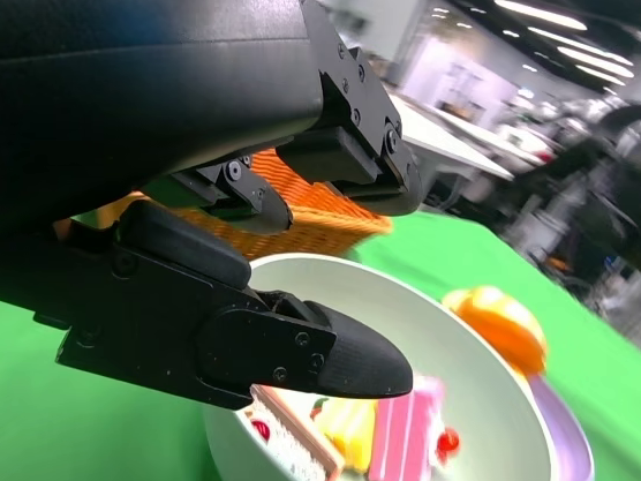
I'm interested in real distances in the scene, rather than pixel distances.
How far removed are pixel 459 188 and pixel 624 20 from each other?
3.630 m

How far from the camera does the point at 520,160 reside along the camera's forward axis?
6.955 feet

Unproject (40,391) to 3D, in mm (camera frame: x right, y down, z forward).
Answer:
(-156, 85, 254)

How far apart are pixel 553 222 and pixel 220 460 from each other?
2.837 m

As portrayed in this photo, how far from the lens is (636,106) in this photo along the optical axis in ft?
5.867

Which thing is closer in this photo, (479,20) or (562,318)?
(562,318)

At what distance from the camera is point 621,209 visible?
375 mm

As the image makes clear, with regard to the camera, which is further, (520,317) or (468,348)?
(520,317)

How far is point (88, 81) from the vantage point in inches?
2.49

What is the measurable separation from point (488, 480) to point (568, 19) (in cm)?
525.0

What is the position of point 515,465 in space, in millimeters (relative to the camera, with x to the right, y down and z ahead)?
(115, 132, 258)

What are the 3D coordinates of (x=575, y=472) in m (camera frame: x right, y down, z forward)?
(0.207, 0.188, 0.355)

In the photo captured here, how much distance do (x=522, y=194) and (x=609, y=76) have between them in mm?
3299

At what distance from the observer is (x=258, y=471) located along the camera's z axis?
182 mm

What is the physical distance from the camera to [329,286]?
1.119ft

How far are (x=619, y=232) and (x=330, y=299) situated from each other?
0.837ft

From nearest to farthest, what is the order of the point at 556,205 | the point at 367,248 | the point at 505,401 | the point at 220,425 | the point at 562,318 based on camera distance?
the point at 220,425
the point at 505,401
the point at 367,248
the point at 562,318
the point at 556,205

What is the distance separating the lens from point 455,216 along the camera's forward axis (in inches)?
82.40

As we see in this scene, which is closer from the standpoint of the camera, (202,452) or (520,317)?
(202,452)

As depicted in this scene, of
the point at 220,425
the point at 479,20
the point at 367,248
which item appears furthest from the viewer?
the point at 479,20

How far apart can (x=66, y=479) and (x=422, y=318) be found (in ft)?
0.805

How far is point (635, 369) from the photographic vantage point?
2.114 feet

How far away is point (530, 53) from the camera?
14.913 ft
